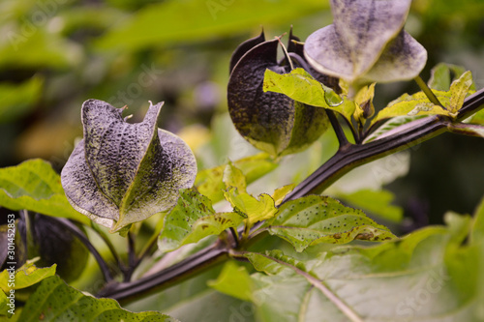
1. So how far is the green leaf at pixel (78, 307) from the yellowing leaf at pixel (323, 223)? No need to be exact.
60 millimeters
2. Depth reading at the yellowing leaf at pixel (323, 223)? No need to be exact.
154 millimeters
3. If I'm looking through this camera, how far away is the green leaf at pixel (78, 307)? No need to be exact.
160 millimeters
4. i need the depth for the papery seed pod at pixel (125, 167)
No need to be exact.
150 millimeters
